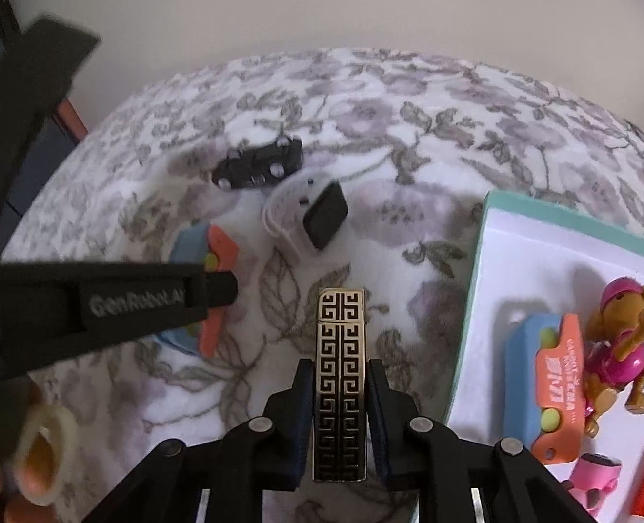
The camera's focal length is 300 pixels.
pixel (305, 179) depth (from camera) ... 0.20 metres
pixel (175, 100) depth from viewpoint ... 0.41 metres
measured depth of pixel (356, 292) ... 0.12 metres
